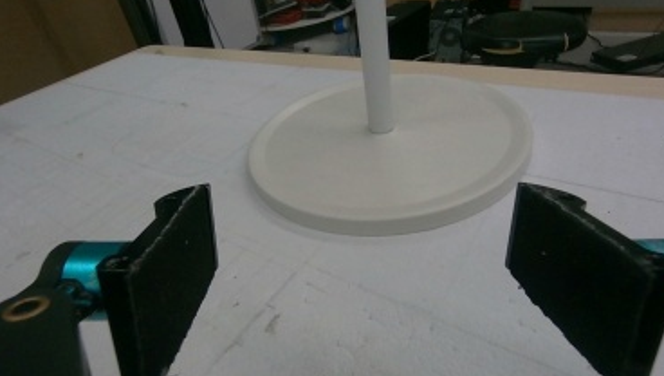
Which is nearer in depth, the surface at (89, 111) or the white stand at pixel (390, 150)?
the white stand at pixel (390, 150)
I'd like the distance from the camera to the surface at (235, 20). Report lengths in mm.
2547 millimetres from the camera.
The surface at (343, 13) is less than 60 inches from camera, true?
no
